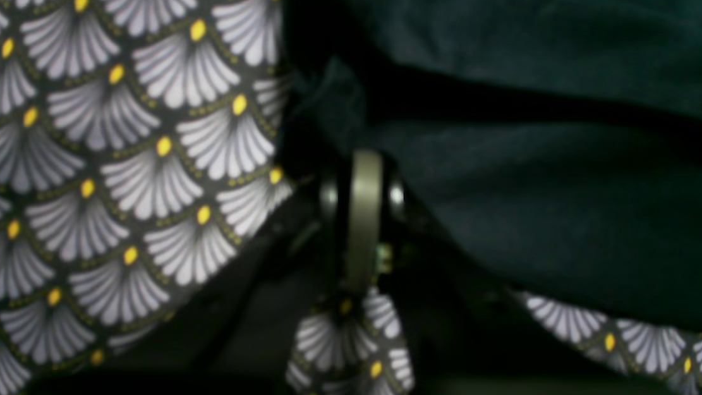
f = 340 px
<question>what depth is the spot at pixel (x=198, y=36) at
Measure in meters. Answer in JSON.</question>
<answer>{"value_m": 0.107}</answer>
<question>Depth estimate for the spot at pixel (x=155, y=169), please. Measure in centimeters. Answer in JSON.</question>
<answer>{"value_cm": 11.2}</answer>
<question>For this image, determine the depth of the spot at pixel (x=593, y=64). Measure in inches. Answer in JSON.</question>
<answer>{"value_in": 4.6}</answer>
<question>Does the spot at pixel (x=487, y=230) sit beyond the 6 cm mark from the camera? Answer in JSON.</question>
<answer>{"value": true}</answer>
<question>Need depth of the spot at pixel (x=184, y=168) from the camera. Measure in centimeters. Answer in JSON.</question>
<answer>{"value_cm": 11.2}</answer>
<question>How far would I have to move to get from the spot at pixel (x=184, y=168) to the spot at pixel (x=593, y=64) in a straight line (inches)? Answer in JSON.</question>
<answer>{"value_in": 5.6}</answer>
